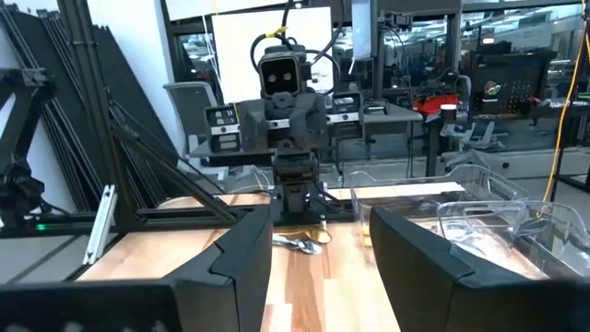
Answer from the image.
In the depth comparison of the point at [249, 288] and the point at [282, 154], the closer one is the point at [249, 288].
The estimated distance from the point at [282, 154] to the point at [200, 69] is 3.313 metres.
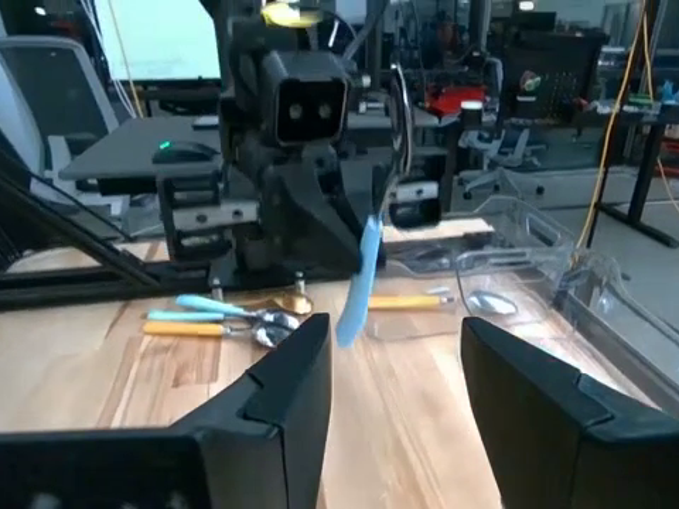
In the depth comparison of the point at [395, 422] and the point at [676, 211], the closer one is the point at [395, 422].
The estimated distance from the point at [429, 439] to the point at [210, 60] is 3.025 metres.
